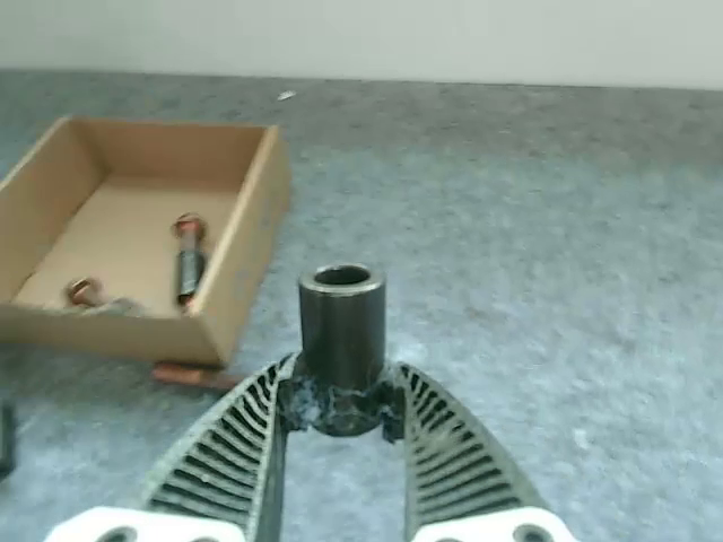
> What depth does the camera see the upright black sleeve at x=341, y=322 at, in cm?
10 cm
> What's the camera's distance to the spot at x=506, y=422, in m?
0.24 m
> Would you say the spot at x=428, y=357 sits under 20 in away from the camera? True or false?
True
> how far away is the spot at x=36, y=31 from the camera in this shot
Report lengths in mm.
468 mm
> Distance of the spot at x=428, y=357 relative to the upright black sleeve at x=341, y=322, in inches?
7 in
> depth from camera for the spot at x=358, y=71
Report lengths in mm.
445 mm
